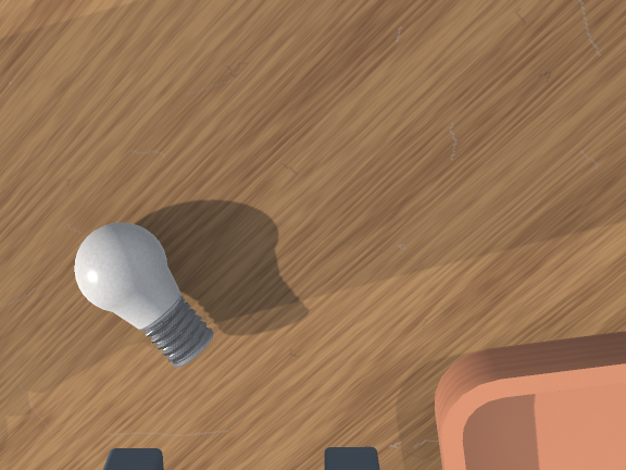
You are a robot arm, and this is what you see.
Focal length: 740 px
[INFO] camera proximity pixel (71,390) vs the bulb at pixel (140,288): bulb at pixel (140,288)
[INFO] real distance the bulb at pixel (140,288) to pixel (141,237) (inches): 0.5
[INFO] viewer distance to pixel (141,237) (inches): 7.1
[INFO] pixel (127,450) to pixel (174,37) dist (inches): 3.9
